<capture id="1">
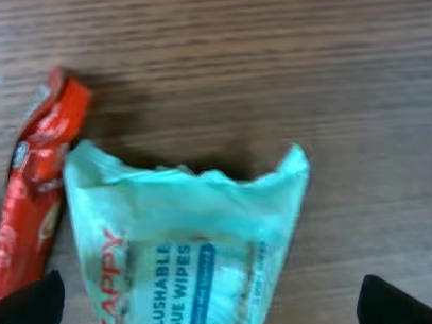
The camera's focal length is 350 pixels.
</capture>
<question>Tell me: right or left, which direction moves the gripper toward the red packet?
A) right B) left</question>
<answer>B</answer>
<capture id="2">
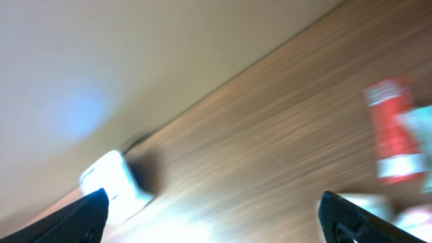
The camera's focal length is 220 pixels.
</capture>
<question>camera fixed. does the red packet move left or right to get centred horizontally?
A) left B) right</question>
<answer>A</answer>
